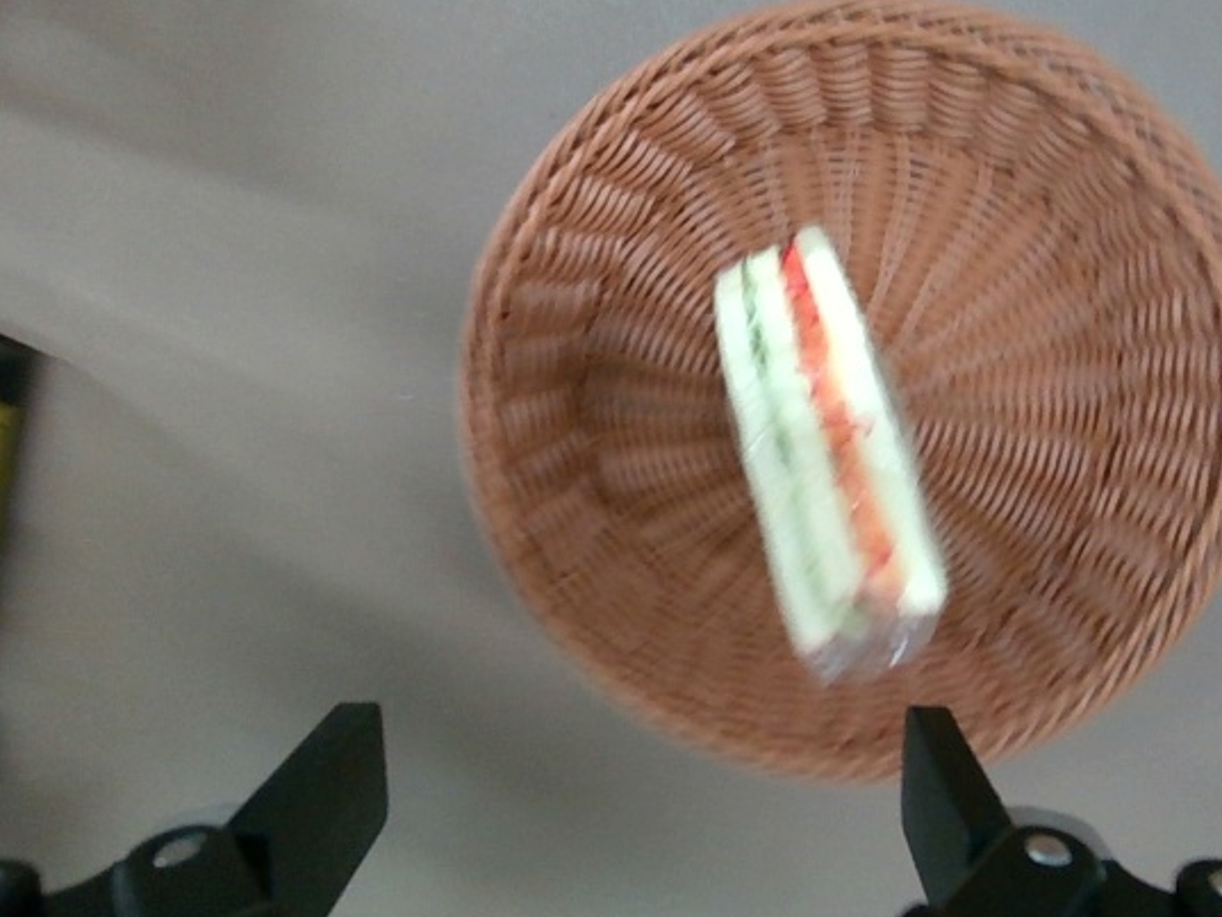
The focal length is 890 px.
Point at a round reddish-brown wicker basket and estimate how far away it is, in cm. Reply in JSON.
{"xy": [1075, 219], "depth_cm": 33.0}
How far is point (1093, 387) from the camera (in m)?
0.348
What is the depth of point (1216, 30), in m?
0.323
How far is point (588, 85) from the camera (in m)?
0.352
